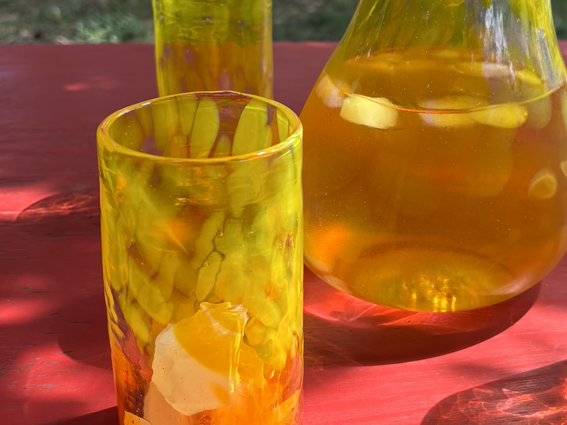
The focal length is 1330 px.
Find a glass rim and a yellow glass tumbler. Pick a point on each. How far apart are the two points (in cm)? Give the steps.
Glass rim: at (202, 160), depth ≈ 51.7 cm
Yellow glass tumbler: at (204, 285), depth ≈ 54.4 cm
Gap across the image ≈ 5.1 cm
Depth gap = 54.4 - 51.7 = 2.7 cm
Distance = √(gap across the image² + depth gap²) = √(5.1² + 2.7²) = 5.8 cm
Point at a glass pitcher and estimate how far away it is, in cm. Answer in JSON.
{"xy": [443, 104], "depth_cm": 65.9}
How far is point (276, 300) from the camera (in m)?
0.562
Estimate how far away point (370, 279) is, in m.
0.664
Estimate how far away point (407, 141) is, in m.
0.648
